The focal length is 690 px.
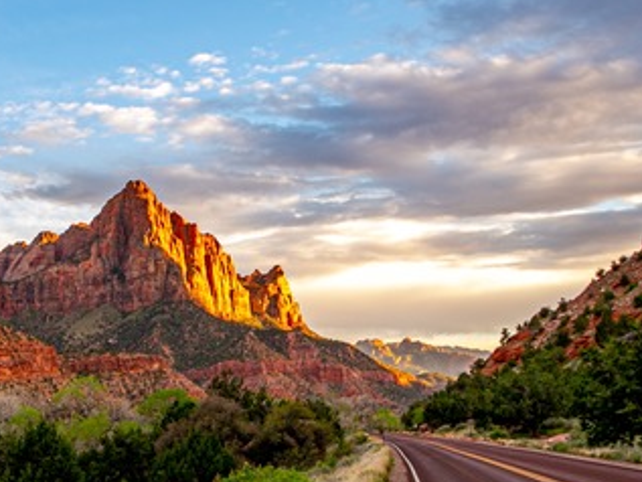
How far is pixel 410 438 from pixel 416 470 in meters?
42.8

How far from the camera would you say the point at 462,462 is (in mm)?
32012

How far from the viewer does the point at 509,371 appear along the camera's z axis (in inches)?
3069

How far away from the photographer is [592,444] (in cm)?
3778

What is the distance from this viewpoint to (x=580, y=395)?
46.7 m

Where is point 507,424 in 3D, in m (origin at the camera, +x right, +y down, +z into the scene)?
(14.72, 15.44, 61.91)

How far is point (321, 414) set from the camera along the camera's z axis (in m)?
51.0

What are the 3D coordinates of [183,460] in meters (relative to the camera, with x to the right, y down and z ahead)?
(-6.61, 10.31, 31.42)

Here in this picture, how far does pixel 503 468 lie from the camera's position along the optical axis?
89.4 ft

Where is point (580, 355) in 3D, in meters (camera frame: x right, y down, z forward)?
(22.78, 10.68, 69.80)

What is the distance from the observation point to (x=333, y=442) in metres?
47.0

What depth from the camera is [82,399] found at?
69711mm

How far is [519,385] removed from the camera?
61.1 metres

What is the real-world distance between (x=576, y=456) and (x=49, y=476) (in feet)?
82.4
